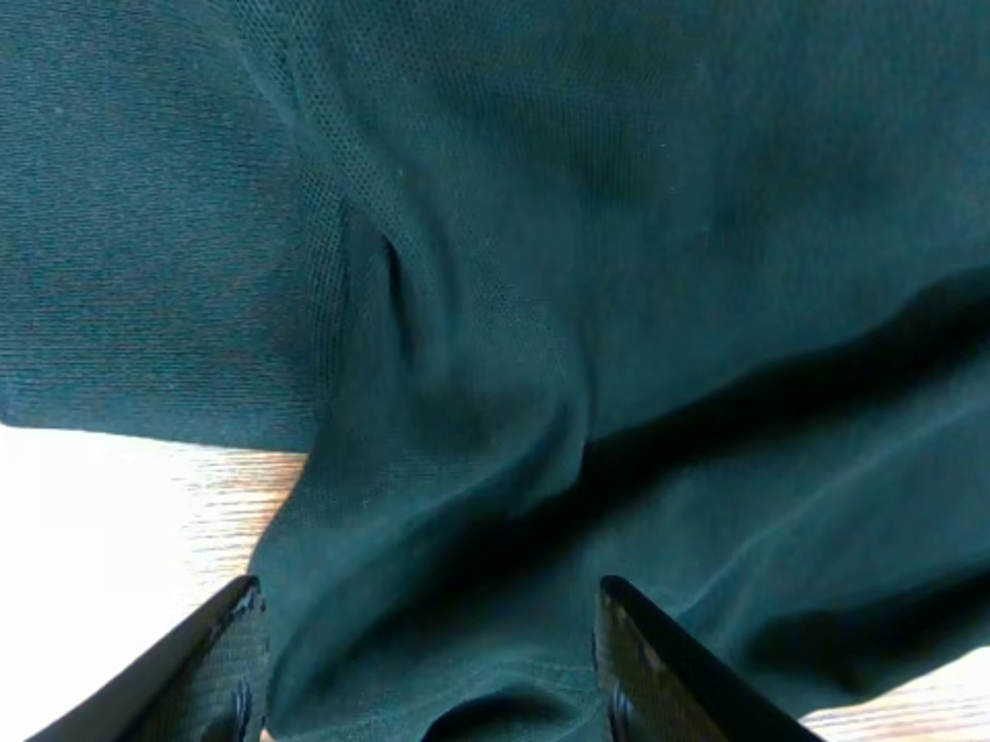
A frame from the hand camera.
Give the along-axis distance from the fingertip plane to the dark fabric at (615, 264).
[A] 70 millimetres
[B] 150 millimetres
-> A
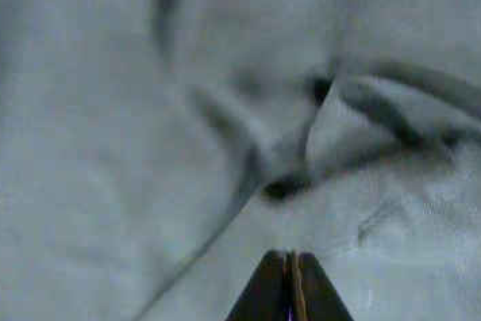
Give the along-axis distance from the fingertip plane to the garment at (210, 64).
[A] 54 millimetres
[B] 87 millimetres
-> B
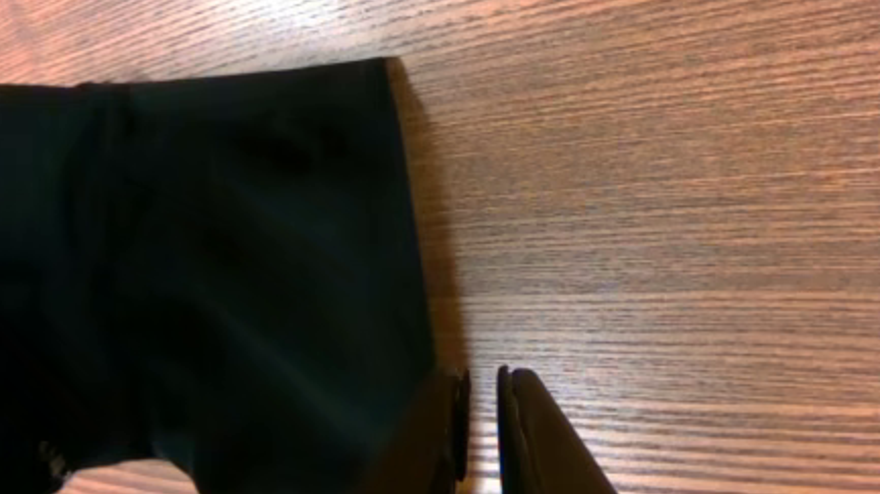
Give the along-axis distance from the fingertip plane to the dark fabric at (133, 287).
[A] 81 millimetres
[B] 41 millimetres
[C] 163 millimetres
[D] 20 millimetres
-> C
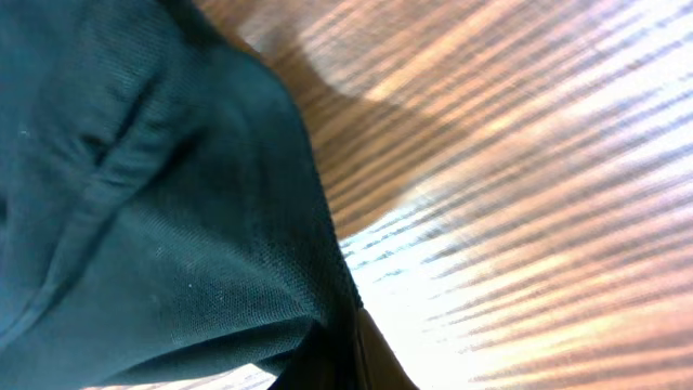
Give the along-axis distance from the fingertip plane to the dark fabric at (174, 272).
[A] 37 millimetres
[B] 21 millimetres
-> A
